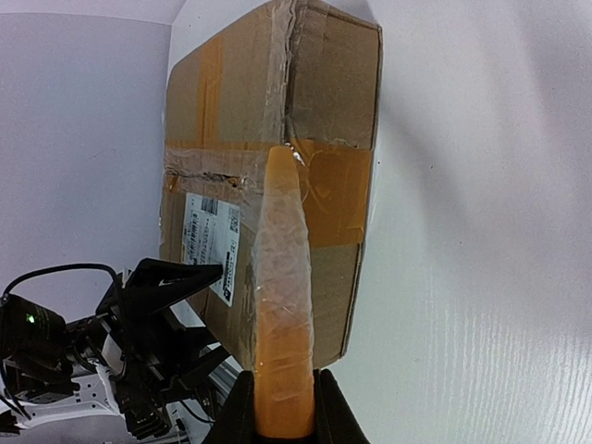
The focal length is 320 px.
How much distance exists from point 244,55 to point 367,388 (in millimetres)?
251

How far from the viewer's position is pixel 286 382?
0.07m

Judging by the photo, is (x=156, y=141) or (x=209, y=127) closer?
(x=209, y=127)

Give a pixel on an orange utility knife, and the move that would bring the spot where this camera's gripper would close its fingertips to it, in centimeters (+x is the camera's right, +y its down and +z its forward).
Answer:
(283, 295), offset (-0.1, -3.2, -0.7)

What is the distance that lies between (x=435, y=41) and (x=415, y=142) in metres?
0.07

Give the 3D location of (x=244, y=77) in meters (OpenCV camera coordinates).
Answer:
(-0.029, -0.095, 0.192)

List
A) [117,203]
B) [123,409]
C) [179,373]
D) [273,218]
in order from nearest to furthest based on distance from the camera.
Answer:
[273,218], [123,409], [179,373], [117,203]

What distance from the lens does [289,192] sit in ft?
0.34

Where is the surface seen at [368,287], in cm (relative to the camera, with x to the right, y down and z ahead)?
(5.4, 4.4, 21.0)

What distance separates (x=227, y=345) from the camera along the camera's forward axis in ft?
0.79

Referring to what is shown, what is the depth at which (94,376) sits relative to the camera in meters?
0.40

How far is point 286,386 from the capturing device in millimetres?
73

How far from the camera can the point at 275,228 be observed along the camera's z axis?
97 mm

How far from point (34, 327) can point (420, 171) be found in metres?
0.31

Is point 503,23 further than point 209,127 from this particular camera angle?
No

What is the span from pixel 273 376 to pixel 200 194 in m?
0.22

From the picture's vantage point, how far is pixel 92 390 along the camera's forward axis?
387 mm

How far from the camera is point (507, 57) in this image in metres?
0.12
